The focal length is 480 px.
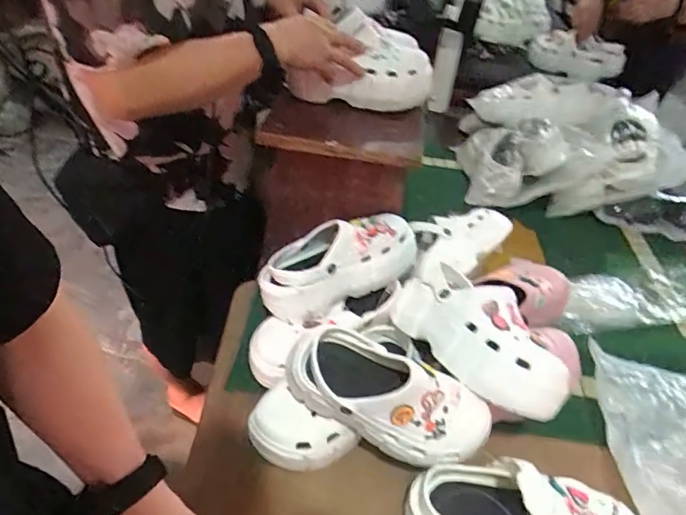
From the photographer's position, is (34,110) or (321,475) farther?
(34,110)

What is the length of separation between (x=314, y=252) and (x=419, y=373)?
278mm

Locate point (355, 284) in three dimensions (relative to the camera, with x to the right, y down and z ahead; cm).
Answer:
(1.8, 3.9, 70.8)

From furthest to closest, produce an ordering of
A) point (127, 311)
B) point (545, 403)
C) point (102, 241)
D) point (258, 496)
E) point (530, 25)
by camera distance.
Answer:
point (530, 25) > point (127, 311) > point (102, 241) > point (258, 496) > point (545, 403)

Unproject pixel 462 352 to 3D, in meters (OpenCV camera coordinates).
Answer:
(0.142, 0.113, 0.580)

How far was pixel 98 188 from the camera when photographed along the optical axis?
0.808 m

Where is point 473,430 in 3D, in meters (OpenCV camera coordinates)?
(0.147, 0.195, 0.545)

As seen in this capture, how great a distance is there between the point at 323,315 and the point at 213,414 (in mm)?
208

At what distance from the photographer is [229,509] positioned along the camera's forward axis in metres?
0.588

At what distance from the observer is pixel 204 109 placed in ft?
2.315

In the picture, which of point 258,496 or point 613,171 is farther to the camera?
point 613,171

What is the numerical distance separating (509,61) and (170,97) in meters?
1.242

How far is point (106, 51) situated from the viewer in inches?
20.06

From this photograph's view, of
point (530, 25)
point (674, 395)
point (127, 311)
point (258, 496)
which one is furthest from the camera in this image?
point (530, 25)

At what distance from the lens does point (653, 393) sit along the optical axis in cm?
67.0

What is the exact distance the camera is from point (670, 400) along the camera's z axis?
67.5cm

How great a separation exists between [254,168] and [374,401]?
0.470 meters

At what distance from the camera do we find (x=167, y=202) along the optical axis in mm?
771

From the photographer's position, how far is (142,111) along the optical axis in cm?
64.7

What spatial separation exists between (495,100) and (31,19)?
3.061 ft

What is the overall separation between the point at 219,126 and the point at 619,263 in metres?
0.833

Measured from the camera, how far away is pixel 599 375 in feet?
2.347
